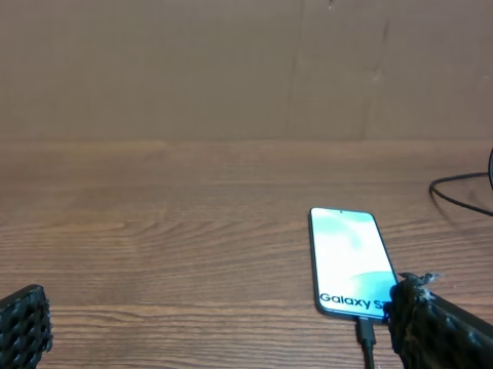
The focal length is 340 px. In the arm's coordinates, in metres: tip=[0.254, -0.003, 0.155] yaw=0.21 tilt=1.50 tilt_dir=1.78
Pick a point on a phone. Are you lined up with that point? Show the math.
Phone: at (351, 265)
Where the gripper would land if lowered vertically: below the picture
Offset right in the picture ≈ 0.144 m
Offset up in the picture ≈ 0.179 m
Picture right, in the arm's axes = (cos(yaw), sin(yaw)) = (cos(0.21), sin(0.21)) = (0.978, 0.208)
Picture up, in the arm's axes = (-sin(yaw), cos(yaw)) = (-0.208, 0.978)
Move = offset right · picture right + offset up · picture up = 0.144 · (0.978, 0.208) + 0.179 · (-0.208, 0.978) = (0.104, 0.205) m
Goal = tip + move = (0.254, -0.003) + (0.104, 0.205) = (0.358, 0.202) m
Length of the move = √(0.104² + 0.205²) = 0.230 m
Lined up (within 0.02 m)? 0.230 ≥ 0.02, so no
